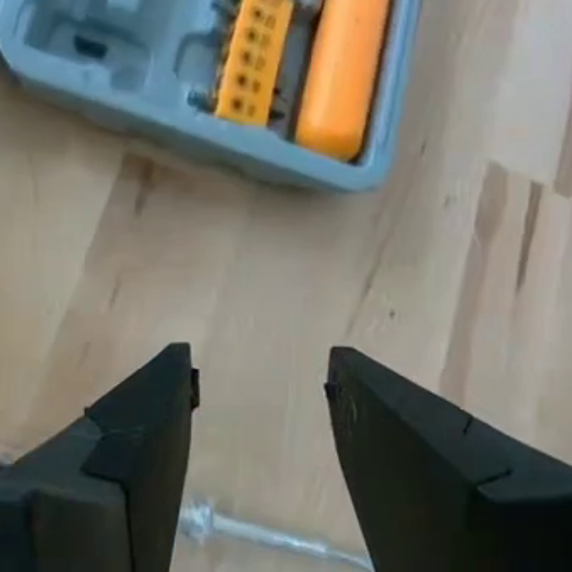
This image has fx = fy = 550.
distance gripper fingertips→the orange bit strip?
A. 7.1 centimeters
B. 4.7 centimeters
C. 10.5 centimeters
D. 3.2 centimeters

C.

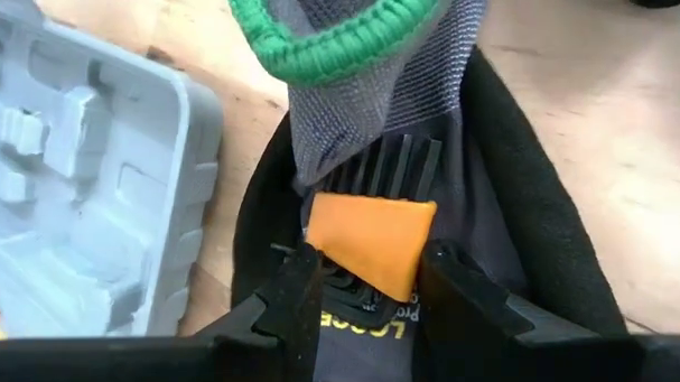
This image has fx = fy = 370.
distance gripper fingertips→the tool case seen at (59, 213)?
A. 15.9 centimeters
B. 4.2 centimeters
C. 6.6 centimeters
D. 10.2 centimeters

A.

